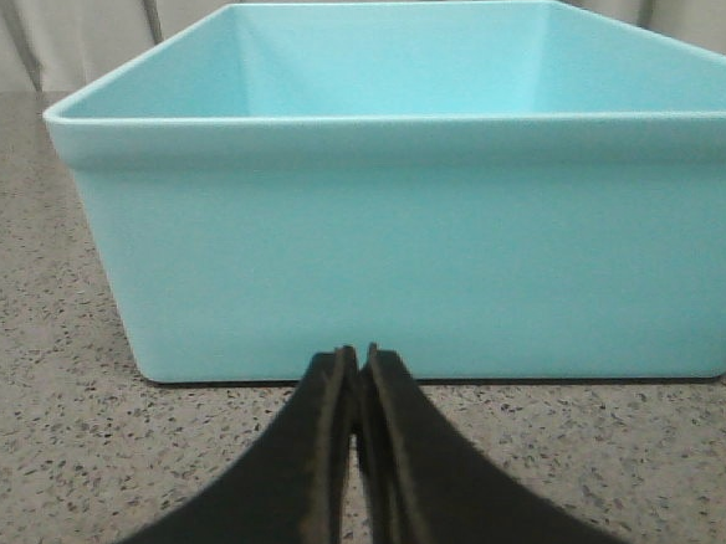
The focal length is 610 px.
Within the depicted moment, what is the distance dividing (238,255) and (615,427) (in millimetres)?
137

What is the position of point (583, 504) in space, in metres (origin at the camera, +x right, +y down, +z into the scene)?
(0.064, 0.067, 0.181)

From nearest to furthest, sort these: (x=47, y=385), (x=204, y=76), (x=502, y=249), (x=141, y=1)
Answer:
(x=502, y=249)
(x=47, y=385)
(x=204, y=76)
(x=141, y=1)

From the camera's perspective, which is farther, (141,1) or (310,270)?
(141,1)

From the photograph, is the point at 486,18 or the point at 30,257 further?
the point at 486,18

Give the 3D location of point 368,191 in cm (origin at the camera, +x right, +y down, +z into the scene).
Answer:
(0.2, -2.4, 18.1)

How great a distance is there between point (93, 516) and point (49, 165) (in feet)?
1.10

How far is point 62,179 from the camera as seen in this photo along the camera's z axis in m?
0.42

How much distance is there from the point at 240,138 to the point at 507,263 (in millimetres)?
91

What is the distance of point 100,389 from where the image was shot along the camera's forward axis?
0.23 metres

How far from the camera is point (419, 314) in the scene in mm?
207

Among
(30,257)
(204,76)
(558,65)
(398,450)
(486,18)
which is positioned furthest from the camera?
(486,18)

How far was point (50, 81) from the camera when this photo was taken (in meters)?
0.64

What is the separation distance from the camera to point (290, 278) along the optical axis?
0.649ft

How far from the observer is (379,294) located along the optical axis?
0.20 metres

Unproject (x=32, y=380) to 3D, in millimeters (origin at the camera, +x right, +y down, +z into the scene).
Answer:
(-124, 41, 230)

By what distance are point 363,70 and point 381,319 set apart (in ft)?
0.98

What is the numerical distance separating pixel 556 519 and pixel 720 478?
0.505 feet

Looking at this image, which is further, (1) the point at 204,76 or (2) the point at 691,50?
(1) the point at 204,76

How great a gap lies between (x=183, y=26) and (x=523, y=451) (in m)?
0.55

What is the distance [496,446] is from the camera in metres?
0.20

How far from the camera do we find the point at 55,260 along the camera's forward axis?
1.028ft

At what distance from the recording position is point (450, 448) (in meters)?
0.08
